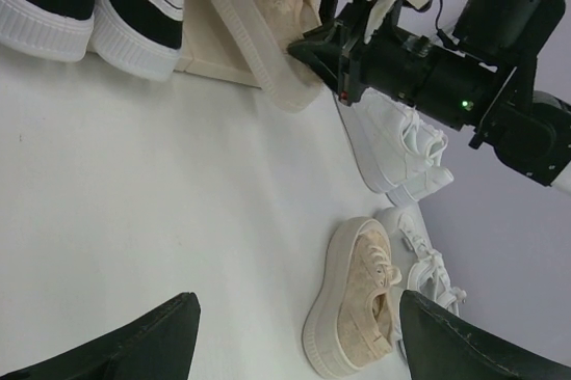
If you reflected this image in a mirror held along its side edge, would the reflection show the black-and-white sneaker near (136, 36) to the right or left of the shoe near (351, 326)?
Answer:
right
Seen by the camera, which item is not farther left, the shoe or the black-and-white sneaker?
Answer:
the shoe
